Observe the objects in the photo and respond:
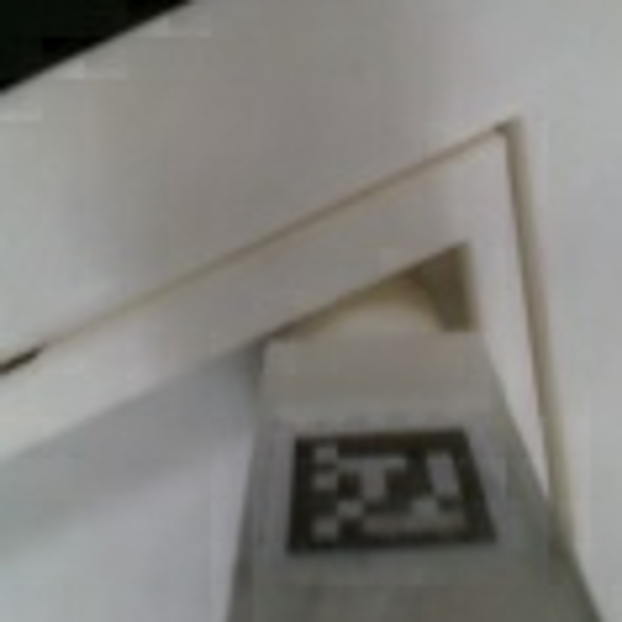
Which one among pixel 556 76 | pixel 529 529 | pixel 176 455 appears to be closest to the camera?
pixel 529 529

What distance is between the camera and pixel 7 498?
14.7 centimetres

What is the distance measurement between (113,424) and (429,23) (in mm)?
69

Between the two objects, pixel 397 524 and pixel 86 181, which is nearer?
pixel 397 524

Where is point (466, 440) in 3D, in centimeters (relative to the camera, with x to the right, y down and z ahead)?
(1.6, 0.8, 8.7)

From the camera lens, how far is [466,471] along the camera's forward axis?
8.2 cm

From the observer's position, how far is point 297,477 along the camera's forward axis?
8.3 cm

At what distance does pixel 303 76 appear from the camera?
0.111m

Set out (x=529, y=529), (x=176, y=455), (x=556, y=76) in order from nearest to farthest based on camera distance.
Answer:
(x=529, y=529), (x=556, y=76), (x=176, y=455)

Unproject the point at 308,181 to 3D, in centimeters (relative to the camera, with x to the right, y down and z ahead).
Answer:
(0.0, -1.0, 11.2)

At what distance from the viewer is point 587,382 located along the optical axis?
0.374 ft

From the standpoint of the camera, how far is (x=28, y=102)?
0.112 metres

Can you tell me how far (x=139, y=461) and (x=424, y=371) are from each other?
62 millimetres

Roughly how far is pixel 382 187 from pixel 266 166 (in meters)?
0.016

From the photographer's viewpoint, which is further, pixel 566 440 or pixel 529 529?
pixel 566 440

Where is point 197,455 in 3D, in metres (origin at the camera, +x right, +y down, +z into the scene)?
(-0.019, 0.014, 0.144)

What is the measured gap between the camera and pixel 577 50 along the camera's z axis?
109 millimetres

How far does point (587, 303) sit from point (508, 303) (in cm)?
1.1

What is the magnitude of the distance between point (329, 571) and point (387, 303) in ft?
0.162

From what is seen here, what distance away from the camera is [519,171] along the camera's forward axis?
0.111 m

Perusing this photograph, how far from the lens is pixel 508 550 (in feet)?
0.235

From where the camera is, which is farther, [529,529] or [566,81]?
[566,81]
